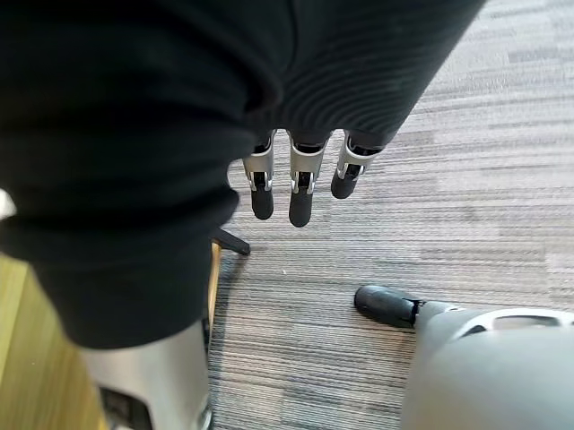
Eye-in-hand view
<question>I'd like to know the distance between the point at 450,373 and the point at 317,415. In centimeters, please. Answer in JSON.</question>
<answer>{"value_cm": 46.5}</answer>
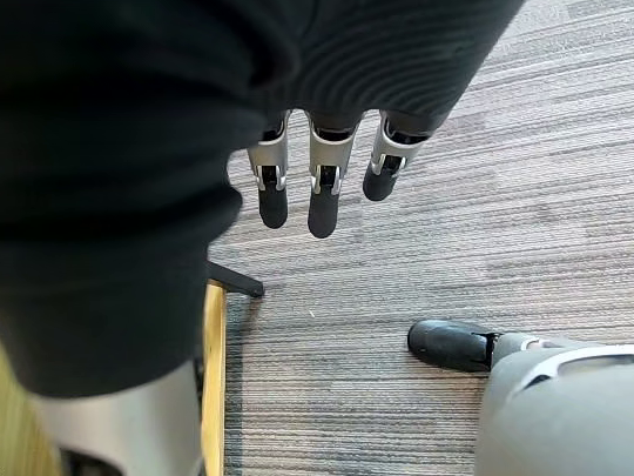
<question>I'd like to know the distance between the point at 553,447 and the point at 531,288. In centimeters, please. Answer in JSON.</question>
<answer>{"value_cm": 46.6}</answer>
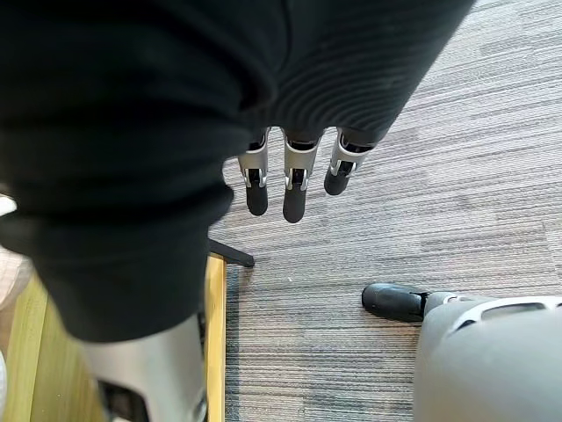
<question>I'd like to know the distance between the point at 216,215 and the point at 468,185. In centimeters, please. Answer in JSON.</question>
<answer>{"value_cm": 59.5}</answer>
